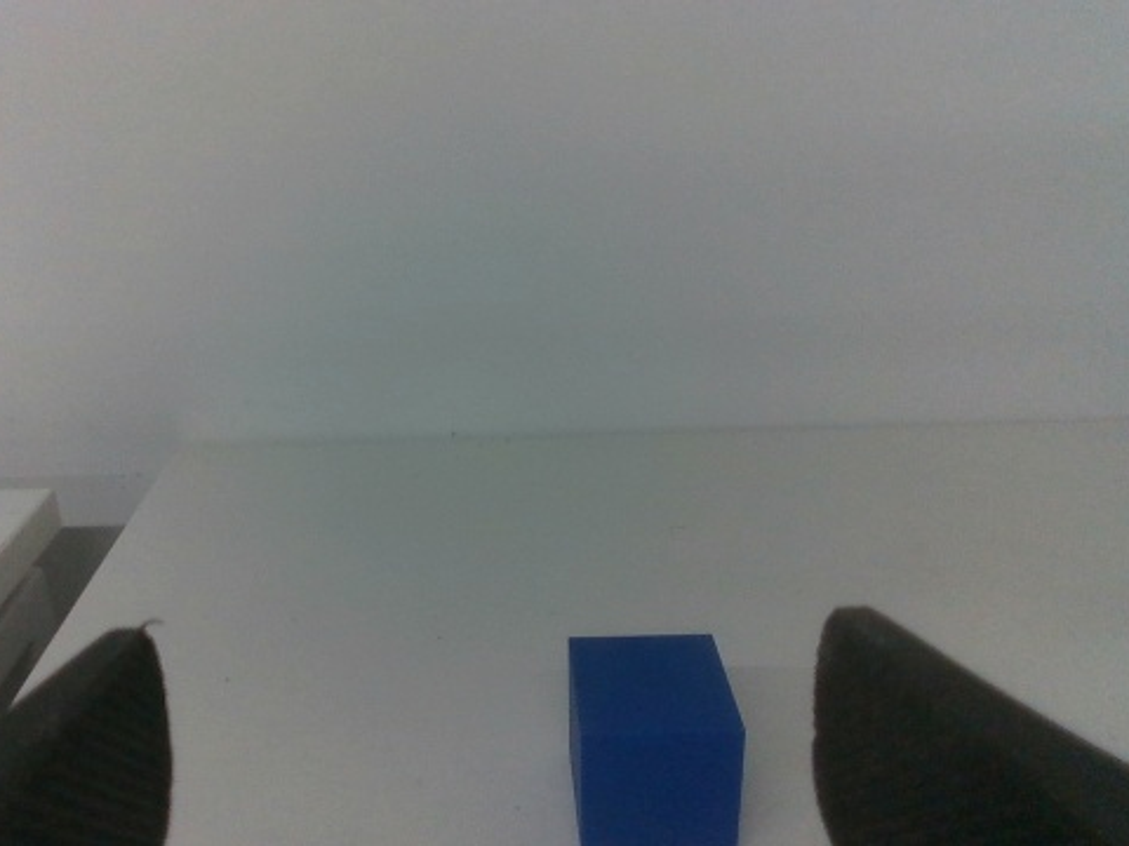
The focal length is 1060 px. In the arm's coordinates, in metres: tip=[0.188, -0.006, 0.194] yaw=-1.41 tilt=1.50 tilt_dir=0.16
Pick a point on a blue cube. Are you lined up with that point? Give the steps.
Blue cube: pixel (655, 739)
Where the gripper would land if lowered straight down: below the image
Error right in the image ≈ 0.054 m
Error up in the image ≈ 0.151 m
Image right, in the arm's axes = (cos(yaw), sin(yaw)) = (cos(-1.41), sin(-1.41)) = (0.160, -0.987)
Image up, in the arm's axes = (-sin(yaw), cos(yaw)) = (0.987, 0.160)
Move = error right · image right + error up · image up = 0.054 · (0.160, -0.987) + 0.151 · (0.987, 0.160) = (0.158, -0.029) m
New position = tip + move = (0.188, -0.006) + (0.158, -0.029) = (0.346, -0.035) m
Length of the move = √(0.158² + (-0.029)²) = 0.161 m
Lined up (within 0.02 m)? 0.161 ≥ 0.02, so no
